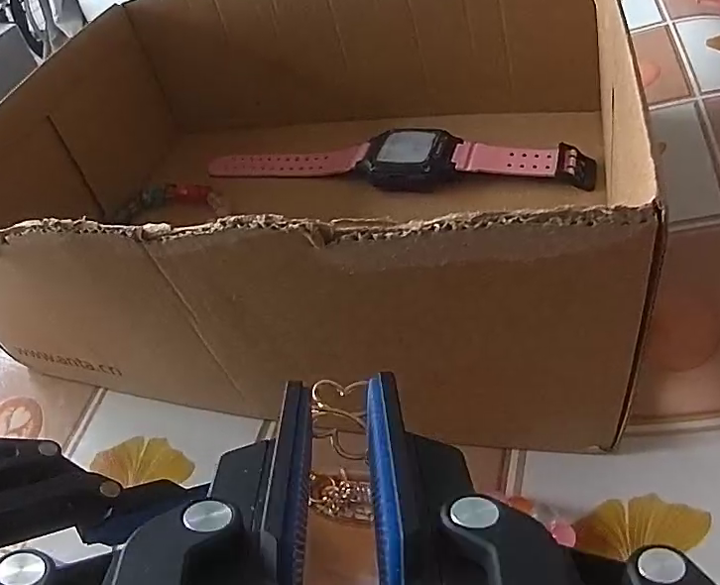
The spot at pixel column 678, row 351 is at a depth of 8.3in.
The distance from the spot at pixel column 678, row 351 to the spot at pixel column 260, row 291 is 6.2in.
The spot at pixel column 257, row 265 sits 6.3in from the camera.
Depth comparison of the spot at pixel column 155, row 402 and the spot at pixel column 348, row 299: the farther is the spot at pixel column 155, row 402.
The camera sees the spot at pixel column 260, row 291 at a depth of 6.7in.
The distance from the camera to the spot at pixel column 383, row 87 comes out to 13.9in.
